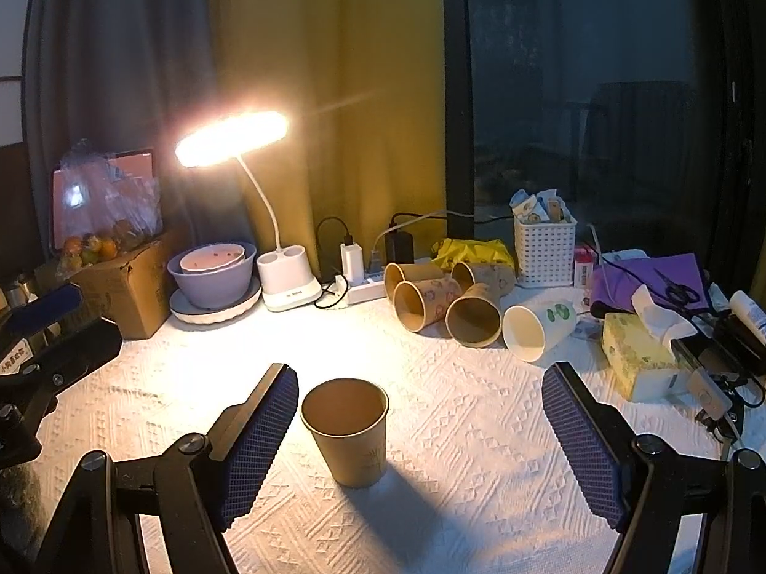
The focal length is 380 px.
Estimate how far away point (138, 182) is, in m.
0.534
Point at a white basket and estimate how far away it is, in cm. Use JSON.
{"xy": [542, 245], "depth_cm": 60.2}
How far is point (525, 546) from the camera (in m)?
0.225
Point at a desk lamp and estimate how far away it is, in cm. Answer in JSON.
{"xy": [290, 284], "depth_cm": 61.7}
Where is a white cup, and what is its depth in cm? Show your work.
Location: (536, 326)
Endpoints: (537, 303), (544, 353)
Apparent size = √((544 − 537)² + (353 − 303)²) = 50 px
Real size ≈ 5.9 cm
Distance = focal length × real size ÷ apparent size = 380 × 5.9 ÷ 50 = 44.8 cm
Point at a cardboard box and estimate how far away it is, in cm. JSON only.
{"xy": [129, 290], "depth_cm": 45.0}
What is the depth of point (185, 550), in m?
0.042
